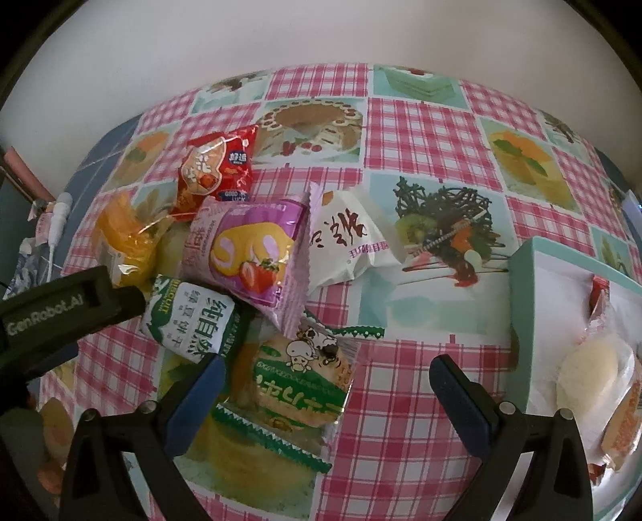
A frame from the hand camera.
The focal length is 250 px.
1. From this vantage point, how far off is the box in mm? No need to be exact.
104 millimetres
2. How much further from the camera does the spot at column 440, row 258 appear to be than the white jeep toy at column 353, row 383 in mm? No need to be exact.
No white jeep toy in view, so I can't say.
